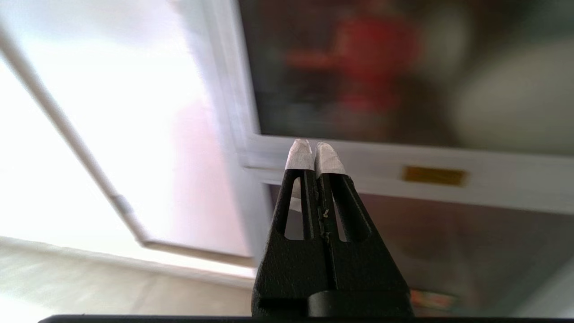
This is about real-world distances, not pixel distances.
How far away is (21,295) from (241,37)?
5.630 feet

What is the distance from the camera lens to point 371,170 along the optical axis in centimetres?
44.8

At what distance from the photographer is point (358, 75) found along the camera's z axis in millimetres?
358

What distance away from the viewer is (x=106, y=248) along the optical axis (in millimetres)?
1350

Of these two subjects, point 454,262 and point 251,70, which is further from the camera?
point 454,262

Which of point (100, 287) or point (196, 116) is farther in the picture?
point (100, 287)

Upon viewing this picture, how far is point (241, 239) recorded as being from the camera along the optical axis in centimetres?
108.6

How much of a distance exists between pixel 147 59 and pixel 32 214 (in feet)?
3.717

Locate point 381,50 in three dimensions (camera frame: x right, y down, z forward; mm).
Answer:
(109, -130, 332)

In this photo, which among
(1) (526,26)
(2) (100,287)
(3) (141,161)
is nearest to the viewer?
(1) (526,26)

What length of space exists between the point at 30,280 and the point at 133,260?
20.80 inches

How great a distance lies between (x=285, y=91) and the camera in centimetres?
39.5

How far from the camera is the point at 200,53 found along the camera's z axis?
1.255ft

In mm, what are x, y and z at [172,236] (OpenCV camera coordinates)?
(-477, 305, 1203)

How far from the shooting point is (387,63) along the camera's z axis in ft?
1.117

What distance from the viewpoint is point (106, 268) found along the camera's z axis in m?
1.388

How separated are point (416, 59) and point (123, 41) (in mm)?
627

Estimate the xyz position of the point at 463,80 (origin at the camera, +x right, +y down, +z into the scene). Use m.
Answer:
(0.203, -0.096, 0.333)

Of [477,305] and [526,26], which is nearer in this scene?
[526,26]

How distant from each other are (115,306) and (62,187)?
0.576 meters

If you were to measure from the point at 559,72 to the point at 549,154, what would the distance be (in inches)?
4.61

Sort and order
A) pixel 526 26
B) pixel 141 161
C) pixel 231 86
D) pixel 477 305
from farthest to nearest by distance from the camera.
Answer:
1. pixel 141 161
2. pixel 477 305
3. pixel 231 86
4. pixel 526 26

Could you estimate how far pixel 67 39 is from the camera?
2.225 ft
